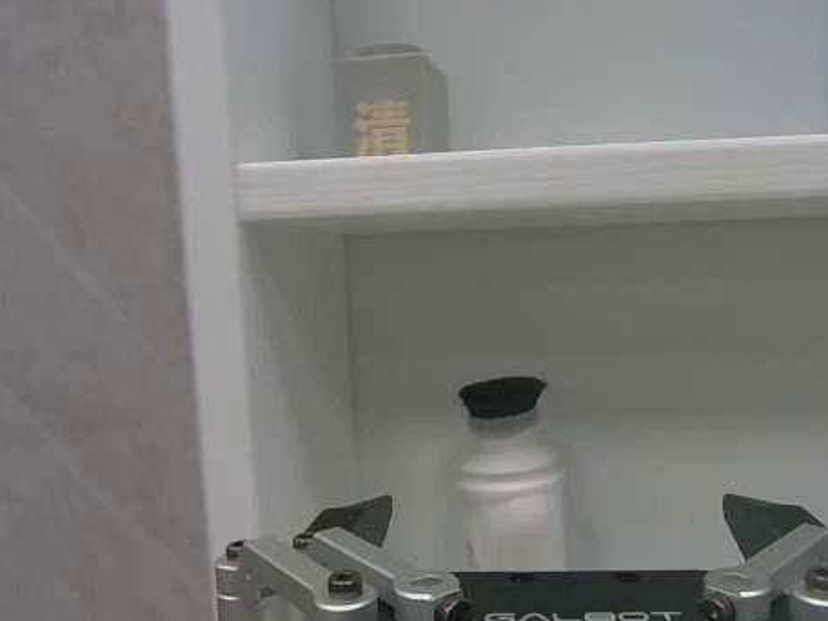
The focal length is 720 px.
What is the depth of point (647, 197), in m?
0.217
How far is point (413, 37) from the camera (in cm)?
29.5
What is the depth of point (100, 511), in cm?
33.9
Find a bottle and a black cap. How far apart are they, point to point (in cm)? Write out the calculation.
Bottle: pixel (509, 471), depth ~ 25.1 cm
Black cap: pixel (496, 398), depth ~ 25.6 cm
Offset across the image ~ 2.6 cm
Depth offset = 25.6 - 25.1 = 0.5 cm
Straight-line distance = sqrt(offset across the image**2 + depth offset**2) = sqrt(2.6**2 + 0.5**2) = 2.6 cm
